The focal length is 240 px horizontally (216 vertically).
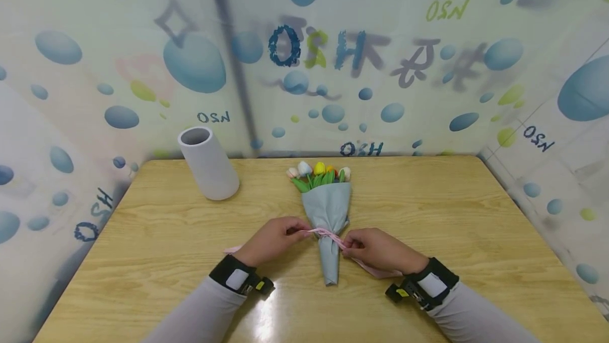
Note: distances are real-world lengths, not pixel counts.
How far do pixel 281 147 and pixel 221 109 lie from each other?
0.659ft

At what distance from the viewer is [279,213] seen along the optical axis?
0.58 meters

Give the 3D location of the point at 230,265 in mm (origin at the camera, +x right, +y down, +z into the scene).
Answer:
(-125, 176, 403)

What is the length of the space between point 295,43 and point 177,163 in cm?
49.3

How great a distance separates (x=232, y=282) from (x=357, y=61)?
52.5 cm

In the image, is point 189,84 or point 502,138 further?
point 502,138

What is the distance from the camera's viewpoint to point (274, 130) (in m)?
0.66

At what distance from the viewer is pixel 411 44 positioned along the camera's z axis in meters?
0.48

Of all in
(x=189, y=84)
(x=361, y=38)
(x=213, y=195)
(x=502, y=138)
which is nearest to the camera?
(x=361, y=38)

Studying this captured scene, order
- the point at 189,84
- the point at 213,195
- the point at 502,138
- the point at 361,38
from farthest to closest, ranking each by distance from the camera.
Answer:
1. the point at 502,138
2. the point at 213,195
3. the point at 189,84
4. the point at 361,38

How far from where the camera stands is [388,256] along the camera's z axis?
40.6cm

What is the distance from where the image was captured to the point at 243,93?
0.55 m

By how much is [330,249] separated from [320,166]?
0.834ft

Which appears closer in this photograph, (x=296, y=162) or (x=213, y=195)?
(x=213, y=195)

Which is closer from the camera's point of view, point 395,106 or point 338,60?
point 338,60

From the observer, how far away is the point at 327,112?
0.62 m

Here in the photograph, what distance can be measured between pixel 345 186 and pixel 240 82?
0.36 metres

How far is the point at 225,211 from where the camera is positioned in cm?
58.5

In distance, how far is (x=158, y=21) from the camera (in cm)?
43.3

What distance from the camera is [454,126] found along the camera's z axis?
60.4 cm

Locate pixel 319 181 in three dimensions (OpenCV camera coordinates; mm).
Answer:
(38, 28, 618)

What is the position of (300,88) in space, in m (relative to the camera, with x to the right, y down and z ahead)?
(-0.009, -0.217, 0.564)

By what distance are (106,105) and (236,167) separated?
0.33m
